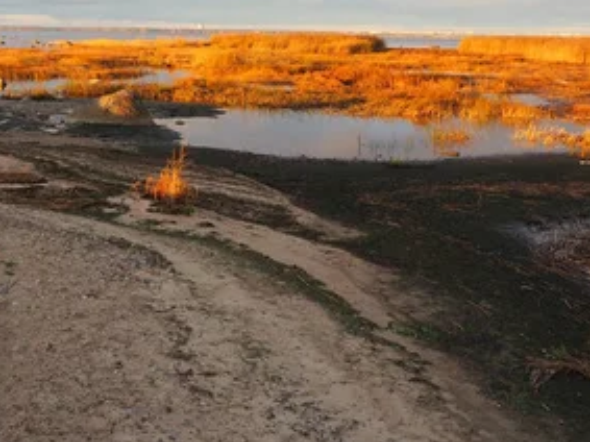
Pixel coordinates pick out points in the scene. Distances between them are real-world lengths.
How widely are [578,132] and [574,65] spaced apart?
37.6 meters

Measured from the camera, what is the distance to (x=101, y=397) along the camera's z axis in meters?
5.69

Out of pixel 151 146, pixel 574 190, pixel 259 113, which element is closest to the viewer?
pixel 574 190

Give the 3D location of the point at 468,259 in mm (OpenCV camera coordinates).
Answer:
(2497, 553, 11010)

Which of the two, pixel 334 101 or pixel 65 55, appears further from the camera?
pixel 65 55

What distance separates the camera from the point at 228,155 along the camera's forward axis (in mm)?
19388

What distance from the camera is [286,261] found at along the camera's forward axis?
10.0 metres

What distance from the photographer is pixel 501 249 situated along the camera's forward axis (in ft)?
39.1

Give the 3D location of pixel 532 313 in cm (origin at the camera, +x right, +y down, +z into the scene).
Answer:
(277, 108, 897)

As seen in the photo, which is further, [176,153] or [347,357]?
[176,153]

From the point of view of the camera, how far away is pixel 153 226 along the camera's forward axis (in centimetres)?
1126

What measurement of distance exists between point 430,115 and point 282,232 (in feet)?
60.0

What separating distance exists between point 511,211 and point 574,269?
11.5ft

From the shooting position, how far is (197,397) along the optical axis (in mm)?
5895

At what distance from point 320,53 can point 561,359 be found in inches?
2368

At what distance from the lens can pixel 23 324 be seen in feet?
22.4

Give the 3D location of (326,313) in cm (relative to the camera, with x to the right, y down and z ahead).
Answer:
(33, 101, 814)

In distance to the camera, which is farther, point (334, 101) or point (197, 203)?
point (334, 101)

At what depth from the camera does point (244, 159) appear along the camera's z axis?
18.9 metres

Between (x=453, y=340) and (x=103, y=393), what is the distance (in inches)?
150

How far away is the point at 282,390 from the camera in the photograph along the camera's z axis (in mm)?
6198

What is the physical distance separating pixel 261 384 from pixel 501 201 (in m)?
10.1

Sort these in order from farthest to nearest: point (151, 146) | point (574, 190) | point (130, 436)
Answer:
1. point (151, 146)
2. point (574, 190)
3. point (130, 436)
